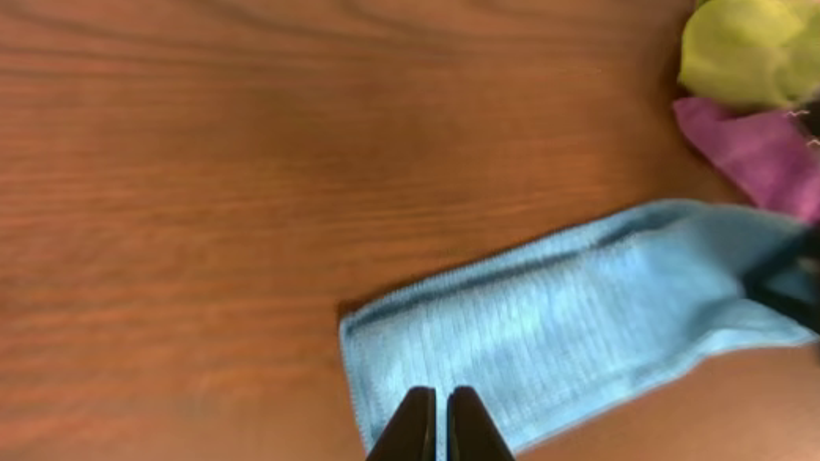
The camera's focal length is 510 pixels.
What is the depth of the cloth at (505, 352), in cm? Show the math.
Real size ≈ 25.2 cm
Edges: (354, 406), (751, 266)
Apparent size = √((751 − 354)² + (406 − 266)²) = 421 px
Distance from the camera = focal length × real size ÷ apparent size = 510 × 25.2 ÷ 421 = 30.5 cm
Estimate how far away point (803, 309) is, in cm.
25.8
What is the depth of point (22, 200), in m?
0.26
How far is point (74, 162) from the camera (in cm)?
27.0
